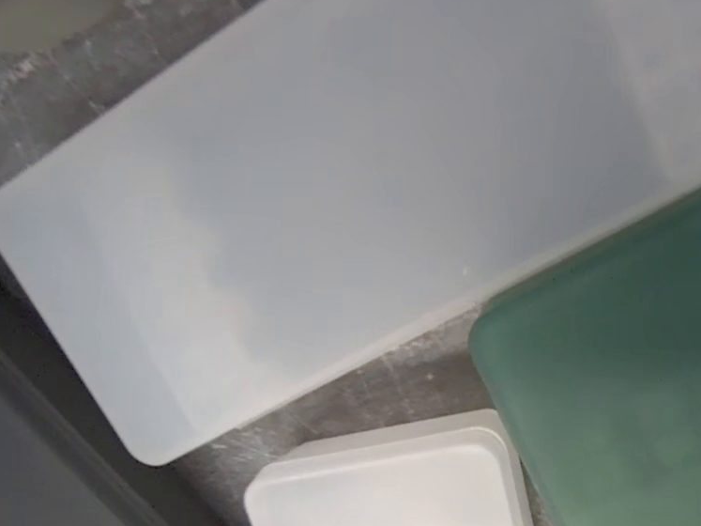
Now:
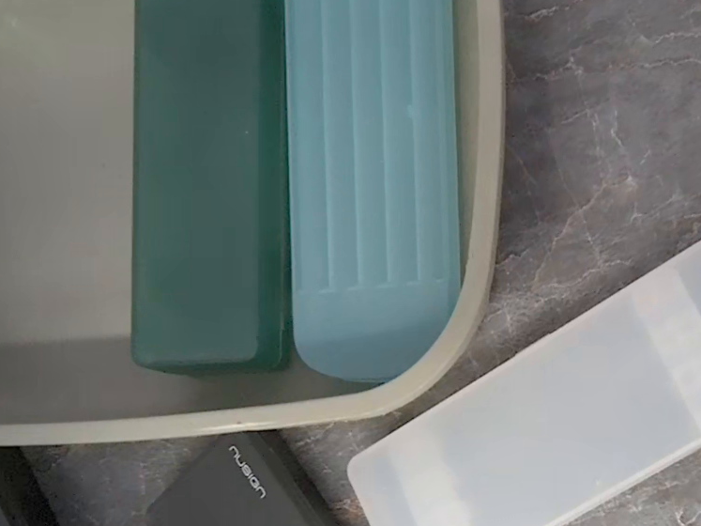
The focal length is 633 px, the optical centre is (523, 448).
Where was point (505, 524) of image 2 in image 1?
[306, 336]
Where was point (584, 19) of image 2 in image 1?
out of view
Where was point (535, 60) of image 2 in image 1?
out of view
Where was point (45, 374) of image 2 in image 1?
out of view
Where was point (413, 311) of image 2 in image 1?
out of view
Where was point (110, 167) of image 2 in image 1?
out of view
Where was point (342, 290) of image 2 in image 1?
out of view
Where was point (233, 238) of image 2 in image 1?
out of view
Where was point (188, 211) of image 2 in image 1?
out of view
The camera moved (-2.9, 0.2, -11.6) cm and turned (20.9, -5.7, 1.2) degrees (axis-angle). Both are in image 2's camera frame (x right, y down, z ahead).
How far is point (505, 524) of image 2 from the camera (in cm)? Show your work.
In image 1: (306, 336)
Lens distortion: small, but non-square pixels can throw off triangulation
Depth by eye ≈ 26.4 cm
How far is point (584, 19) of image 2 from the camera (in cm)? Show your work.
In image 1: out of view, so can't triangulate
Depth by eye ≈ 28.6 cm
